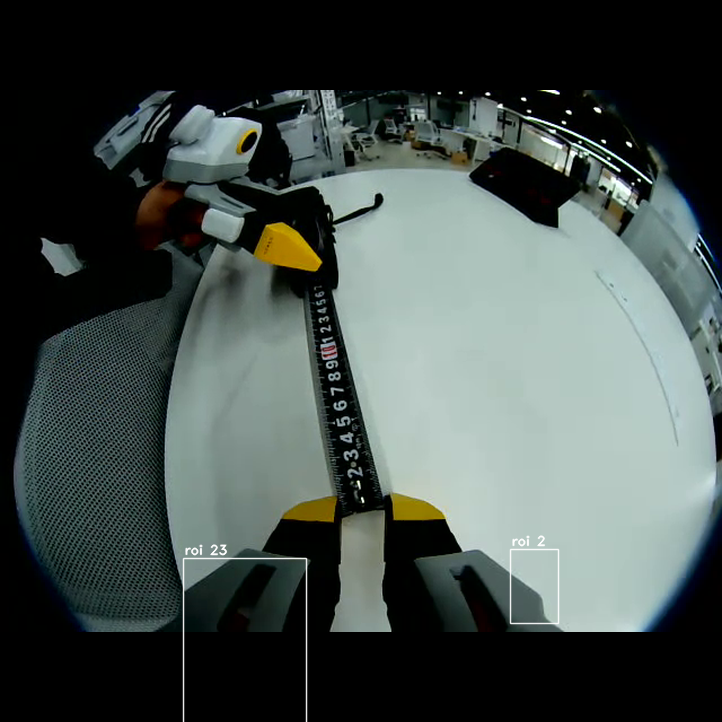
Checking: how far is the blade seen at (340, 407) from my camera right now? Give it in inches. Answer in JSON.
{"value_in": 5.1}
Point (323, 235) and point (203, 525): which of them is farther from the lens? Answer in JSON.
{"value": "point (323, 235)"}
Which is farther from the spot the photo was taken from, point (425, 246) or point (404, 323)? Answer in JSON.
{"value": "point (425, 246)"}
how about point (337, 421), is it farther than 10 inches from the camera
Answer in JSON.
{"value": false}
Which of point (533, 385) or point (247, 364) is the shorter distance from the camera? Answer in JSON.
{"value": "point (533, 385)"}
